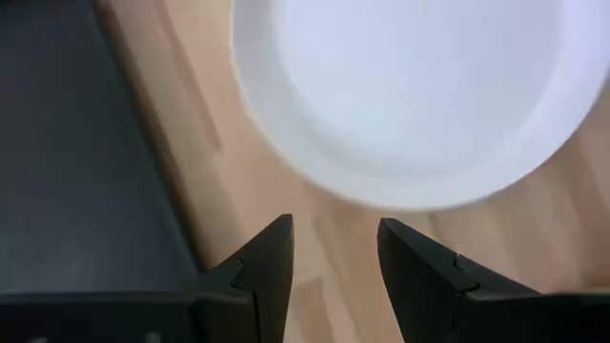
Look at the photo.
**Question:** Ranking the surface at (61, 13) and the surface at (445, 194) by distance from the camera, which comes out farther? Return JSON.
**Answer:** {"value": "surface at (61, 13)"}

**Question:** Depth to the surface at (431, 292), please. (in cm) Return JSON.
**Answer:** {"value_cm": 6.9}

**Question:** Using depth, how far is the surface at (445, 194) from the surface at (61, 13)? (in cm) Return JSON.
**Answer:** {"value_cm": 38.8}

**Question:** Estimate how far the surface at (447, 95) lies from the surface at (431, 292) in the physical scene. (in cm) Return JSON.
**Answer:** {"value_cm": 23.5}

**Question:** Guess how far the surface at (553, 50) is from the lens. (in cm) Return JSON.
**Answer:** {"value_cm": 23.9}

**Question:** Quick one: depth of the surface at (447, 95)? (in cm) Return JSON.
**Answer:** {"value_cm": 26.3}

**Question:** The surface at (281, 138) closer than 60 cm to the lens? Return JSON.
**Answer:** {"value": true}

